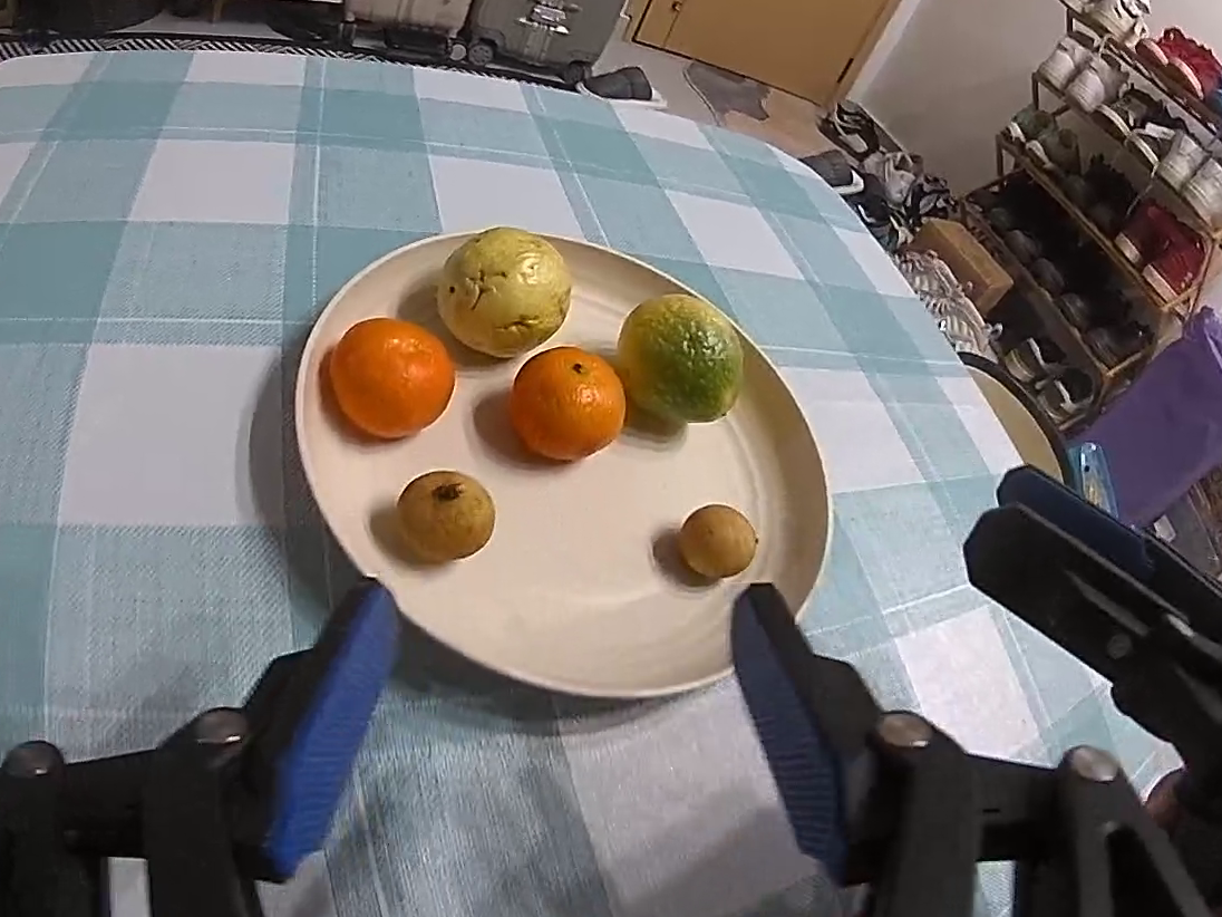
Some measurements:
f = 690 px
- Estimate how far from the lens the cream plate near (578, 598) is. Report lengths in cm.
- about 21.6 centimetres
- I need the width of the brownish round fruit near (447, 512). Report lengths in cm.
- about 2.8 centimetres
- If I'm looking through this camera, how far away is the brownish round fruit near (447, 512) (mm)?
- about 191 millimetres
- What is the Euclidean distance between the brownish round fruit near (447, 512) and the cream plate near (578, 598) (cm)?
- about 5.5 centimetres
